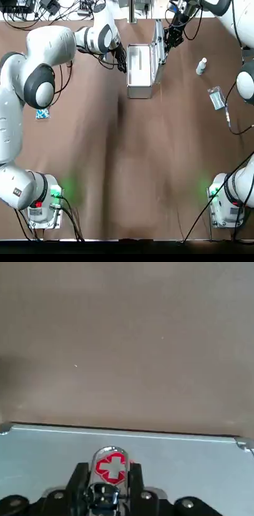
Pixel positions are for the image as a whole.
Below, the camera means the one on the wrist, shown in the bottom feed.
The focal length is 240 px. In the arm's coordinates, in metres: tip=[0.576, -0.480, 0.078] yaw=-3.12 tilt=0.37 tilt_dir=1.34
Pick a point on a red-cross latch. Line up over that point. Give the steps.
Red-cross latch: pixel (110, 468)
Spot straight below the gripper: (113, 460)
Error right in the picture ≈ 0.000 m
Error up in the picture ≈ 0.006 m (measured parallel to the ground, though from here the point appears below the landing spot)
Picture right, in the arm's axes = (cos(yaw), sin(yaw)) = (cos(-3.12), sin(-3.12)) = (-1.000, -0.022)
Picture up, in the arm's axes = (-sin(yaw), cos(yaw)) = (0.022, -1.000)
Move = error right · picture right + error up · picture up = 0.000 · (-1.000, -0.022) + 0.006 · (0.022, -1.000) = (0.000, -0.006) m
Goal = tip + move = (0.576, -0.480) + (0.000, -0.006) = (0.576, -0.486) m
Length of the move = √(0.000² + (-0.006)²) = 0.006 m
Lined up before the move (within 0.02 m)? 0.006 < 0.02, so yes
